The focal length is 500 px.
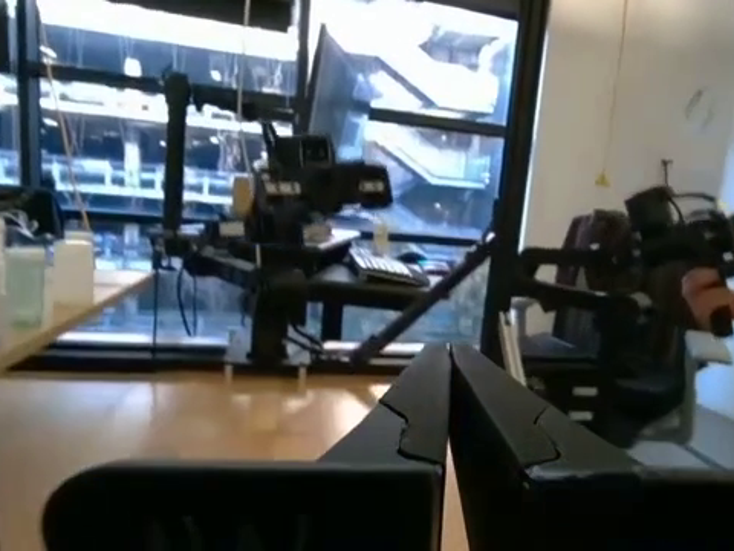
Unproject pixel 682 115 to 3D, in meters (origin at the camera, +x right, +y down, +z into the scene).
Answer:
(2.185, -1.107, 3.250)

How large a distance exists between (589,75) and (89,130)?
3.386 meters

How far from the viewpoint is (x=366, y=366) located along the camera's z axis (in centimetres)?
80.4

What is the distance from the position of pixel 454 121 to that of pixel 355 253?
2.438 metres

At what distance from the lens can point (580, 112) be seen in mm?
3275

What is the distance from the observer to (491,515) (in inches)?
2.68

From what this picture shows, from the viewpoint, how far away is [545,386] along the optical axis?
0.862 metres

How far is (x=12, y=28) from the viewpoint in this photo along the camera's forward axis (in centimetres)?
336.0

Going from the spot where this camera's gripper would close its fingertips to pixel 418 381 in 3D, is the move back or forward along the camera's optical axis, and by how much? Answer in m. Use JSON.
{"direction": "back", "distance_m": 0.027}

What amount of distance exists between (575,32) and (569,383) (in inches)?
122.86

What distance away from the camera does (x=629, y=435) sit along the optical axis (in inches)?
58.80

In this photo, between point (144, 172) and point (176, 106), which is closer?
point (176, 106)

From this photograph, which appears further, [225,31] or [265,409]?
[225,31]

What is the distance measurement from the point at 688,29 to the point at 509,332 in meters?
3.538

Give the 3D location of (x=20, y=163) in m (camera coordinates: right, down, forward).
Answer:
(-2.285, -0.744, 3.430)

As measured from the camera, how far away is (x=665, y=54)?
3191 mm

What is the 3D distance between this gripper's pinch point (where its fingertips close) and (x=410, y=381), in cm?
2.9

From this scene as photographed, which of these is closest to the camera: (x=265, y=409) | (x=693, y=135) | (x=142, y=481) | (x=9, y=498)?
(x=142, y=481)

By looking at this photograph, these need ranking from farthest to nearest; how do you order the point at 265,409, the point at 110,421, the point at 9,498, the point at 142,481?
the point at 265,409, the point at 110,421, the point at 9,498, the point at 142,481

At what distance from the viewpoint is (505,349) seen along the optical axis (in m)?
0.761

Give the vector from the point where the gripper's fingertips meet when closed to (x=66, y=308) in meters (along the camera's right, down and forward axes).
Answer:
(-0.297, 0.011, 0.371)

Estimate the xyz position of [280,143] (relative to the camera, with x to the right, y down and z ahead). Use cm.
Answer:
(-11.2, -17.4, 66.2)

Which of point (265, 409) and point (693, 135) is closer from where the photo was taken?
point (265, 409)

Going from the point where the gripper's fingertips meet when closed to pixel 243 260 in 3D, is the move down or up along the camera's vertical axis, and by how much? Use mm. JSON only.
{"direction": "up", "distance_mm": 43}

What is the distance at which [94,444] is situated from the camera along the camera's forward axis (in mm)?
517

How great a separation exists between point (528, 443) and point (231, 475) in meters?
0.040

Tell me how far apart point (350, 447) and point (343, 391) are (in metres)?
0.678
